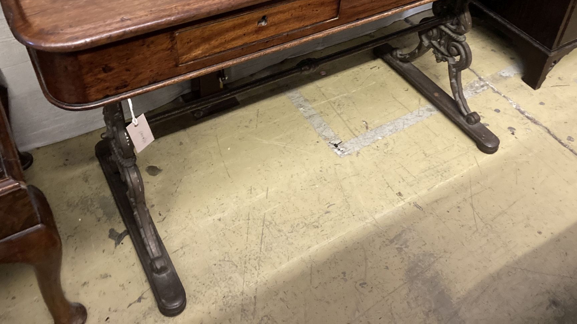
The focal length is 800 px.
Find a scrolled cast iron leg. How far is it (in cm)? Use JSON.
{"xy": [138, 211], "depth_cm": 190.7}
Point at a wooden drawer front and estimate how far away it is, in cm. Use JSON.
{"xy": [256, 25], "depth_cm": 154.5}
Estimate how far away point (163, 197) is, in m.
2.10
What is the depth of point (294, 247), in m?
2.00
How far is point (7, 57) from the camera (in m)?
2.02
